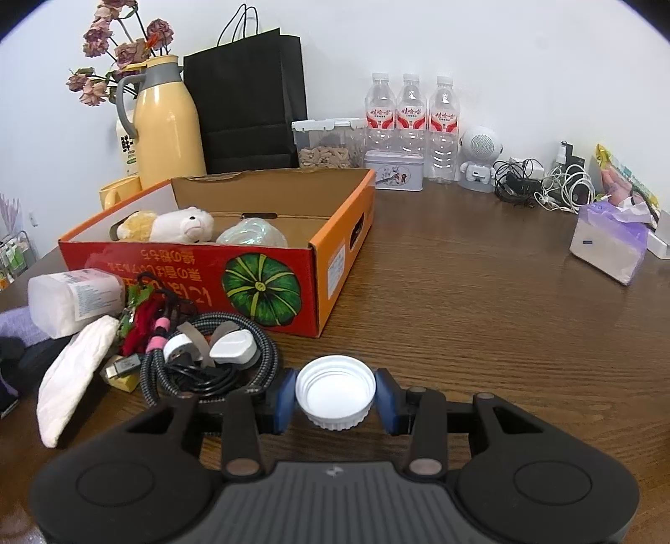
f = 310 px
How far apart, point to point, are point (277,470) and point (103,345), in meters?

0.198 m

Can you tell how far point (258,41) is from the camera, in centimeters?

41.8 cm

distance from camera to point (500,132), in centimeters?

51.5 cm

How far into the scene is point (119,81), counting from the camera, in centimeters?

34.2 cm

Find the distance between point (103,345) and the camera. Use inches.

7.0 in

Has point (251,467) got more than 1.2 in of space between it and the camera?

yes

